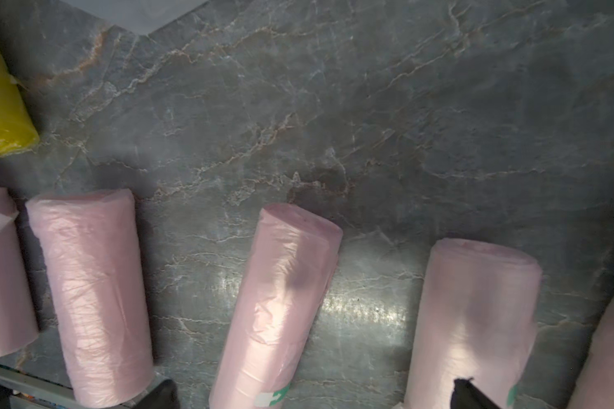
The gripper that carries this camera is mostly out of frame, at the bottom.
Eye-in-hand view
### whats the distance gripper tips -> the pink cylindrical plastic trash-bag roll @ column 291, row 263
It's 2.4 inches.

